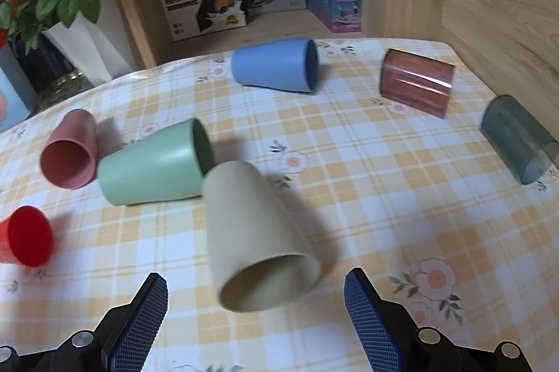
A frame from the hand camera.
Suppose the image is rotated so its right edge becomes the top edge. Would the green cup at pixel (166, 166) be above or below the beige cup at pixel (276, 245)?
Below.

Rotating the picture 90 degrees counterclockwise, which would sit farther right, the green cup at pixel (166, 166) or the beige cup at pixel (276, 245)?
The beige cup.

Would the beige cup at pixel (276, 245) have to shift right in the image to move horizontally toward the green cup at pixel (166, 166)?
No.

